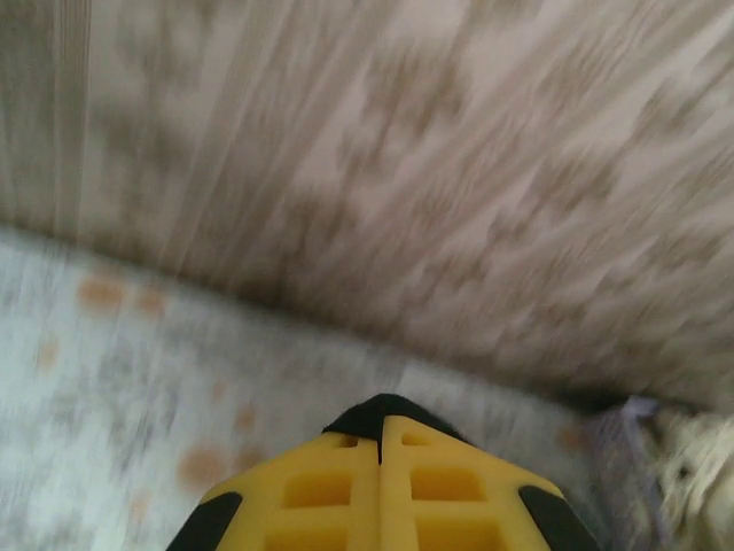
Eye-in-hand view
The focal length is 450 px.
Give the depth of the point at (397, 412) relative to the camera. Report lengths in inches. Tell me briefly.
Along the camera's viewing axis, the point at (397, 412) is 3.7 in out.
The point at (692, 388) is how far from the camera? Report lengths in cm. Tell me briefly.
Looking through the camera, the point at (692, 388) is about 63.1 cm away.
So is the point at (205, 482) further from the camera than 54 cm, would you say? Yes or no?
no
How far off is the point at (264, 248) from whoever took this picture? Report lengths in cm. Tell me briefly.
From the lens, the point at (264, 248) is about 40.7 cm away.
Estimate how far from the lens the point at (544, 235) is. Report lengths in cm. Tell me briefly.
Along the camera's viewing axis, the point at (544, 235) is 37.5 cm out.
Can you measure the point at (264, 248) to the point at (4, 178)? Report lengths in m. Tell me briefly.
The point at (264, 248) and the point at (4, 178) are 0.207 m apart.
